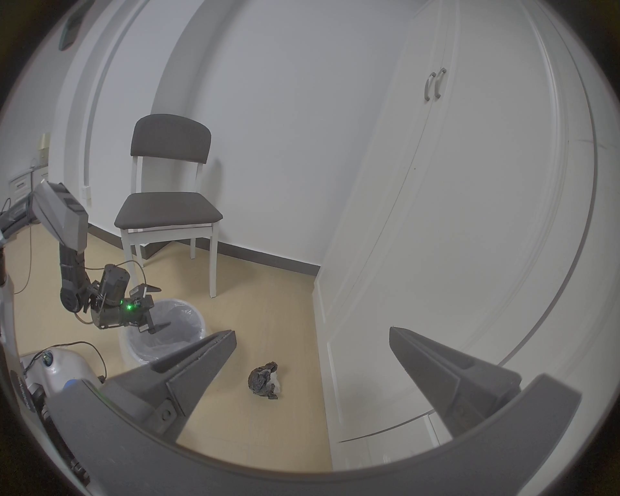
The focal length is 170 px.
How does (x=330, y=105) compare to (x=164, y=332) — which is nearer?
(x=164, y=332)

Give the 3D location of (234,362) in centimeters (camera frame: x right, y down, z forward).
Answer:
(-28.9, 43.4, 53.0)

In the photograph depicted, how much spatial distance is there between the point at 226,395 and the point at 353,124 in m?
1.367

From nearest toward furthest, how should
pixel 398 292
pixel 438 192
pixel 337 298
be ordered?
pixel 438 192 → pixel 398 292 → pixel 337 298

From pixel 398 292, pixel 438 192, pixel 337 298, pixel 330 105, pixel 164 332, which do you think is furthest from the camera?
pixel 330 105

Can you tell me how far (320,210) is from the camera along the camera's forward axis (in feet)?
3.365

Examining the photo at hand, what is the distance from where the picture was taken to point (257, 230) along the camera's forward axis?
3.454ft

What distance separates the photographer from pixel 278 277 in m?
1.100

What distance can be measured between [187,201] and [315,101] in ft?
2.732

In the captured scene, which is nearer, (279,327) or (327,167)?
(279,327)

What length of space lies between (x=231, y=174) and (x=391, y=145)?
84.7cm

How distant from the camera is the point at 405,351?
0.072 meters

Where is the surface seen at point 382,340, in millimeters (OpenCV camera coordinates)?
(164, 206, 330)

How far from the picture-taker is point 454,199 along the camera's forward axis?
0.769ft

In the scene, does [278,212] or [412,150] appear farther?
[278,212]

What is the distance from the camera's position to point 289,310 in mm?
874

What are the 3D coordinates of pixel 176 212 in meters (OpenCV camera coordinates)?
(-0.472, -0.128, 0.489)

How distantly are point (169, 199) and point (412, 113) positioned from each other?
0.962 m

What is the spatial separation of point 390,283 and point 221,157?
1042mm

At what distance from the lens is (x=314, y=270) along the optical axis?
122.1 cm

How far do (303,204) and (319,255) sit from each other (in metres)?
0.377

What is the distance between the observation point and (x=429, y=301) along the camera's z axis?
0.249 m

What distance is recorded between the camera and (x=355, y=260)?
1.869 feet
